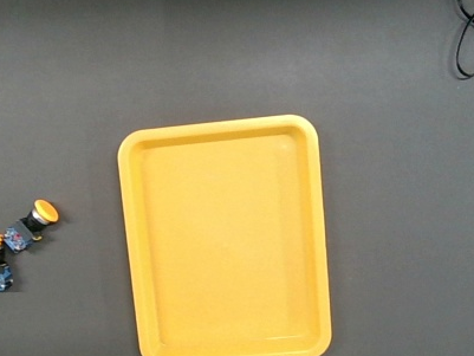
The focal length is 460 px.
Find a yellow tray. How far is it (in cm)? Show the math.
Position in the image: (222, 198)
Edges: (129, 253), (324, 235)
Span in pixels = √((324 - 129)² + (253 - 235)²) = 196 px
Real span ≈ 26.5 cm
Distance = focal length × real span / span in pixels = 460 × 26.5 / 196 = 62.2 cm
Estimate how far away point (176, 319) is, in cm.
66.4
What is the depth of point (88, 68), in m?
0.63
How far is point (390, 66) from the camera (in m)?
0.60
